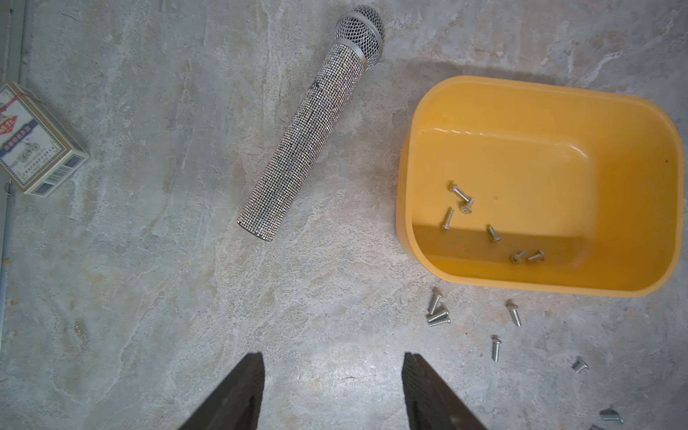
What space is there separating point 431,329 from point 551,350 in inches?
5.34

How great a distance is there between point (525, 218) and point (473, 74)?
0.160 m

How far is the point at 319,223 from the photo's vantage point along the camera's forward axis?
25.5 cm

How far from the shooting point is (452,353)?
0.256m

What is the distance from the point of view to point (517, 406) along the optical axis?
25.8 cm

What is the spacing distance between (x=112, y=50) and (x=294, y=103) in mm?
194

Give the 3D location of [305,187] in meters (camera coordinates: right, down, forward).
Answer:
(-0.031, -0.037, 0.256)

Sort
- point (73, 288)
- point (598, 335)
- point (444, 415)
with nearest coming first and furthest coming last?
point (444, 415) → point (73, 288) → point (598, 335)

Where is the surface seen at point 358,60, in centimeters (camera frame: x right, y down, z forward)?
(2.2, -14.4, 22.4)

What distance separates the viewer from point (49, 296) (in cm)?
23.8

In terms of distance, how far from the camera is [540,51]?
27.4cm

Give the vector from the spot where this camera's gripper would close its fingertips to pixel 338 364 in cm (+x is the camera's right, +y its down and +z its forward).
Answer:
(0.4, 8.5, 15.5)

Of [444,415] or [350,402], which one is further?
[350,402]

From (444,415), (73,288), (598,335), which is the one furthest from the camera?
(598,335)

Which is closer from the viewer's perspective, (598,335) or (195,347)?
(195,347)

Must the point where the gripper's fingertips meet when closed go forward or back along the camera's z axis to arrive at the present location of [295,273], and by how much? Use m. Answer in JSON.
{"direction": "forward", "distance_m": 0.156}

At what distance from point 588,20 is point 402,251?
0.331 m

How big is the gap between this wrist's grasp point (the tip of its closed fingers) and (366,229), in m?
0.171

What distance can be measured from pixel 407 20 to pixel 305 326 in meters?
0.332

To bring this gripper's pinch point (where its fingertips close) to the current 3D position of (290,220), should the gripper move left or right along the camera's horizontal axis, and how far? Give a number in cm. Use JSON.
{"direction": "left", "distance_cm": 4.7}

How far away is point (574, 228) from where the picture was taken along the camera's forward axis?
10.42 inches

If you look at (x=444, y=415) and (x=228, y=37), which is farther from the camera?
(x=228, y=37)

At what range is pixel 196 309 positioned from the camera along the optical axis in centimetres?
24.5

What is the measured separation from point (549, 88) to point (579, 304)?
0.716 feet

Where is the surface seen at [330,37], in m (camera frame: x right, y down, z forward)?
(-0.004, -0.192, 0.263)

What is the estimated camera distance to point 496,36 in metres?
0.272

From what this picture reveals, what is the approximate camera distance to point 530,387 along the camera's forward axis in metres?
0.259
